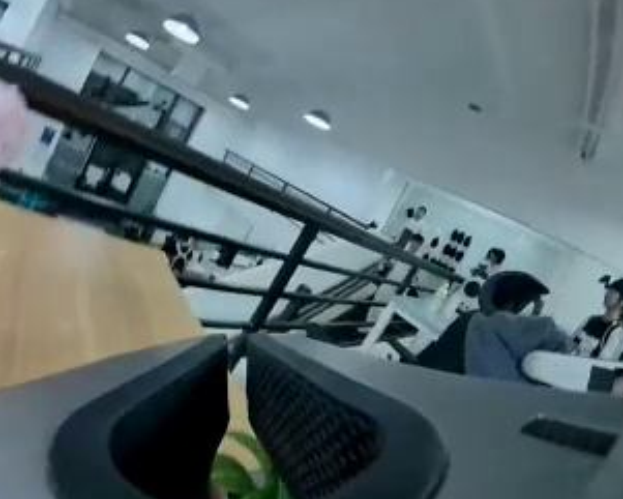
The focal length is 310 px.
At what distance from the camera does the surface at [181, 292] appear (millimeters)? 628 mm
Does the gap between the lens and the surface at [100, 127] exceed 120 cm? no
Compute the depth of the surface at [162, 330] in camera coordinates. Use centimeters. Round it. 49 cm
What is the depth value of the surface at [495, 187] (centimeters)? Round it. 487 cm
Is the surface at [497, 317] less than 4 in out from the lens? no
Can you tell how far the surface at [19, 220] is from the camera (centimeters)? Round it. 44 cm
